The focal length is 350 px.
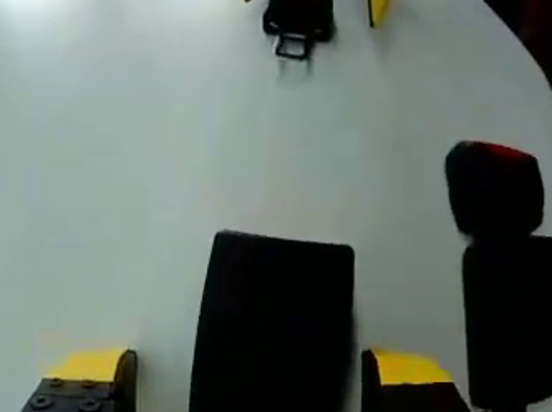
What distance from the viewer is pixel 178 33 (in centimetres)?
22.9

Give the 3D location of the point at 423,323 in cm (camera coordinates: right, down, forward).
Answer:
(6.4, 5.1, 13.7)

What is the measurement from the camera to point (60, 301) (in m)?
0.130

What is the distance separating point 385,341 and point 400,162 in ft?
0.304

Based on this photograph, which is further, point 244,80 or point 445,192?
point 244,80

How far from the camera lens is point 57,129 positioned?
17.9 cm

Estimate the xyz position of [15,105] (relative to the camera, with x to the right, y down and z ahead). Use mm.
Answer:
(-181, -69, 189)

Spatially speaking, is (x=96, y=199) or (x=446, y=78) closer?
(x=96, y=199)

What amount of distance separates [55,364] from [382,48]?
0.902ft

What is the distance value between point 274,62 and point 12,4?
0.348 meters

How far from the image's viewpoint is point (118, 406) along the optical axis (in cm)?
7.6

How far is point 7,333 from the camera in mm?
119

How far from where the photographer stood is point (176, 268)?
0.144 m

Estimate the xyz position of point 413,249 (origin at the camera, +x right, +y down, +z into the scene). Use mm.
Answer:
(64, 20, 154)

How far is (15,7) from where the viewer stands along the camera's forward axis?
271 mm

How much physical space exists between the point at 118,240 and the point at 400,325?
5.06 inches

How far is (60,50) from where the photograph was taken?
0.724 feet

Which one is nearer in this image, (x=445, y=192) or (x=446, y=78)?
(x=445, y=192)

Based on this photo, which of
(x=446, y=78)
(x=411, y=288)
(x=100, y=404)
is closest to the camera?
(x=100, y=404)

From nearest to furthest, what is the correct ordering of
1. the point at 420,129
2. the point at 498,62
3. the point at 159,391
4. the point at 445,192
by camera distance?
the point at 159,391
the point at 445,192
the point at 420,129
the point at 498,62

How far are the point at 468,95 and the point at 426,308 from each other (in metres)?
0.158

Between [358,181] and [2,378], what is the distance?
0.196 metres

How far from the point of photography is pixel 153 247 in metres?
0.147
